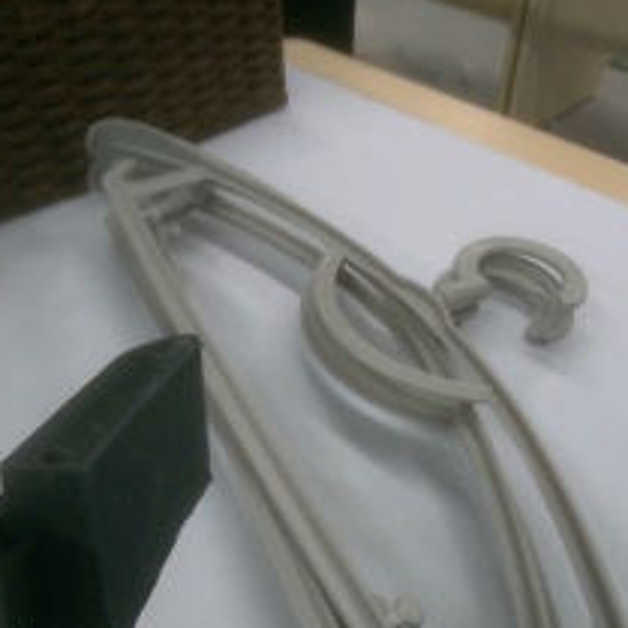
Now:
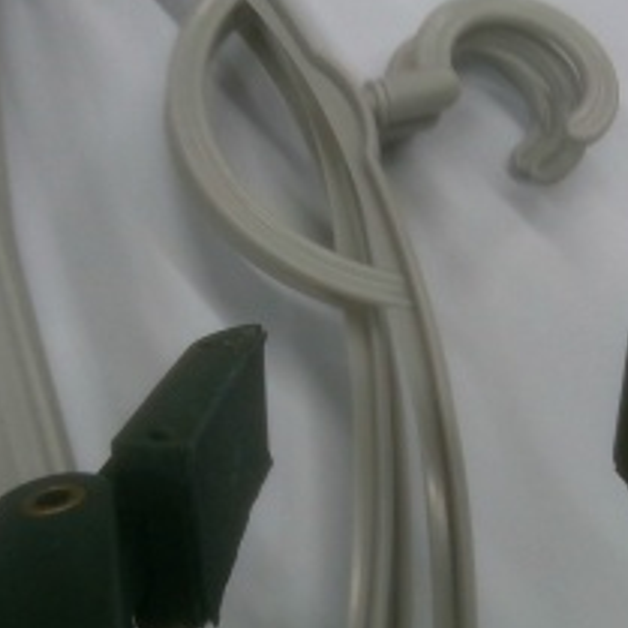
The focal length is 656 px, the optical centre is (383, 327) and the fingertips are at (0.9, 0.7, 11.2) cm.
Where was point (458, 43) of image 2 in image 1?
[479, 266]
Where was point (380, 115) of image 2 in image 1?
[446, 303]
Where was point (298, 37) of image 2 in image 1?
[384, 272]
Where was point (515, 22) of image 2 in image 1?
[511, 251]
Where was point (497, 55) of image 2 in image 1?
[502, 275]
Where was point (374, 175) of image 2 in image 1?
[453, 332]
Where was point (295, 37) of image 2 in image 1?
[382, 272]
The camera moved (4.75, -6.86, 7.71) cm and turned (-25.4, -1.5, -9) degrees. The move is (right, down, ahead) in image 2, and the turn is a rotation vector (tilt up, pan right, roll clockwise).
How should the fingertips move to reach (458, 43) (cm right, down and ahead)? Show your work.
Same point in image 1: (479, 266)
Lens distortion: small
Without the rotation = (479, 266) rotated by (25.4, 1.5, 9) degrees = (548, -41)
Parallax in x = 548 - 458 = 90 px
Pixels from centre = 548 - 383 = 165 px
Depth = (focal length * move right - pixels from centre * move ahead) / parallax = (656 * 4.75 - 165 * 7.71) / 90 = (3116 - 1272.15) / 90 = 1843.85 / 90 = 20.5 cm
Right of the camera = (x - centre x) * depth / focal length = (458 - 383) * 20.5 / 656 = 2.3 cm
Down from the camera = (y - centre y) * depth / focal length = (43 - 327) * 20.5 / 656 = -8.9 cm
Offset = (right, down, depth) - fingertips = (2.3, -8.9, 20.5) - (0.9, 0.7, 11.2) = (1.4, -9.6, 9.3) cm
Between the fingers? no
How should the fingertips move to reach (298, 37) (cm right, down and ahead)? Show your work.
Same point in image 1: (384, 272)
Lens distortion: small
Without the rotation = (384, 272) rotated by (25.4, 1.5, 9) degrees = (438, -51)
Parallax in x = 438 - 298 = 140 px
Pixels from centre = 438 - 383 = 55 px
Depth = (focal length * move right - pixels from centre * move ahead) / parallax = (656 * 4.75 - 55 * 7.71) / 140 = (3116 - 424.05) / 140 = 2691.95 / 140 = 19.2 cm
Right of the camera = (x - centre x) * depth / focal length = (298 - 383) * 19.2 / 656 = -2.5 cm
Down from the camera = (y - centre y) * depth / focal length = (37 - 327) * 19.2 / 656 = -8.5 cm
Offset = (right, down, depth) - fingertips = (-2.5, -8.5, 19.2) - (0.9, 0.7, 11.2) = (-3.4, -9.2, 8.0) cm
Between the fingers? no
